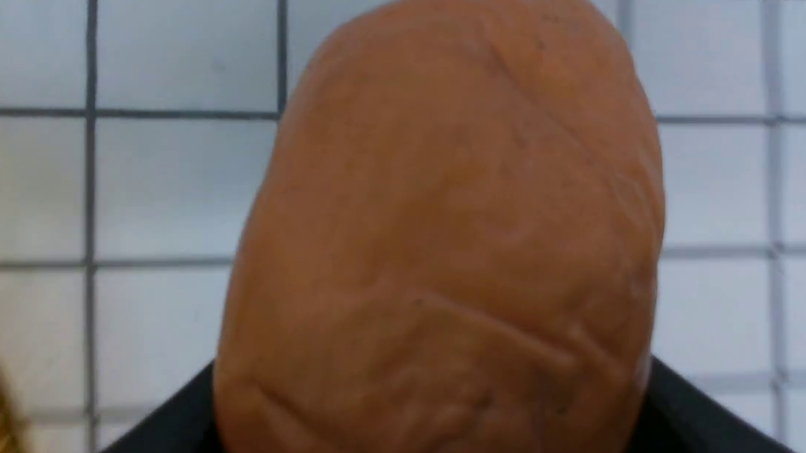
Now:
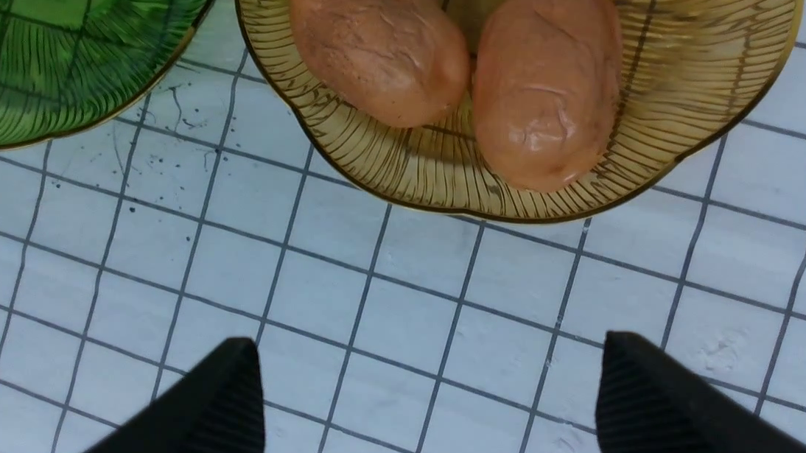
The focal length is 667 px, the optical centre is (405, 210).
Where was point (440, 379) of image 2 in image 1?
out of view
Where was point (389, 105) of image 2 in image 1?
out of view
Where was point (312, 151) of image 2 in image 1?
out of view
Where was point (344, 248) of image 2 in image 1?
out of view
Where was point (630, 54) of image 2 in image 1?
out of view
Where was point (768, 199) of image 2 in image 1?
out of view
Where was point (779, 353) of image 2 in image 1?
out of view
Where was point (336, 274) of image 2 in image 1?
out of view
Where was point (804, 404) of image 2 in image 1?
out of view
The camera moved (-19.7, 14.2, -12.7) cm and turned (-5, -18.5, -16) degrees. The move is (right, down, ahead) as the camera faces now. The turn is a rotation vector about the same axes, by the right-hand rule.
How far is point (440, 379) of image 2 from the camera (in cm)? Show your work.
In image 1: out of view, so can't triangulate
Estimated depth ≈ 33.7 cm
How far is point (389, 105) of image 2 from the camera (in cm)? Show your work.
In image 1: out of view, so can't triangulate
Estimated depth ≈ 29.1 cm
